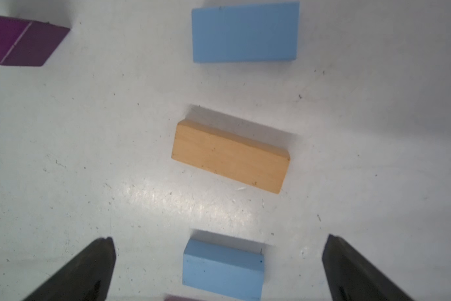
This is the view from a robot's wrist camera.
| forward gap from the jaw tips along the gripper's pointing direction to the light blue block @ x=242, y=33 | 3 inches |
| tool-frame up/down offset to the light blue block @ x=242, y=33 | up 3 inches |
